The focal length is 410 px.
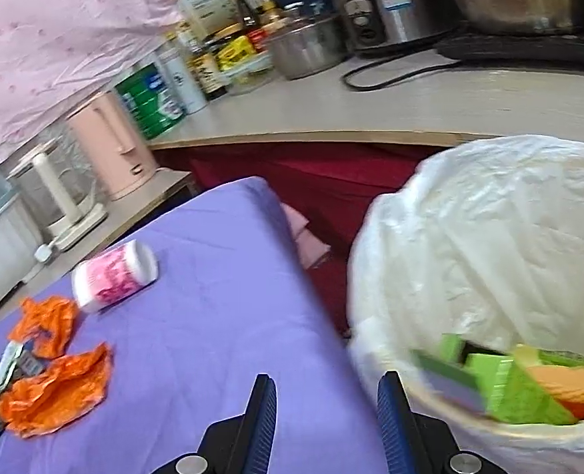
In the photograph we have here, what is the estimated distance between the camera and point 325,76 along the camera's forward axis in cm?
78.4

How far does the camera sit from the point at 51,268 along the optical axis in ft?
2.500

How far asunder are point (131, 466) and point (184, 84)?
98.9 centimetres

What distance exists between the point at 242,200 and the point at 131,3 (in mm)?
891

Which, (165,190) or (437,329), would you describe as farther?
(165,190)

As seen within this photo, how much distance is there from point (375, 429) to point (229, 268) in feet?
0.756

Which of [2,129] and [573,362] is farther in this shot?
[2,129]

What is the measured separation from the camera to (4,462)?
29.1 centimetres

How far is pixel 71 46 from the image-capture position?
35.83 inches

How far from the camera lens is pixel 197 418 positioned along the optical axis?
26.2 cm

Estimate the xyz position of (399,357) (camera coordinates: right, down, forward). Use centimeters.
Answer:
(5.7, 6.4, 21.0)

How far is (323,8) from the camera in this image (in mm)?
1139

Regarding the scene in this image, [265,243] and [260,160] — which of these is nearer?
[265,243]

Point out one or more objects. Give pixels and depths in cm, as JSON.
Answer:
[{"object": "white-lined bin", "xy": [544, 265], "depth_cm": 33.7}]

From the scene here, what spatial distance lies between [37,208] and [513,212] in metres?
0.875

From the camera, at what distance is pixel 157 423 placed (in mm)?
270

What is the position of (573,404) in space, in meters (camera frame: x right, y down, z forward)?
(0.180, 0.104, 0.204)

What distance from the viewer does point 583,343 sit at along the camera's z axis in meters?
0.334
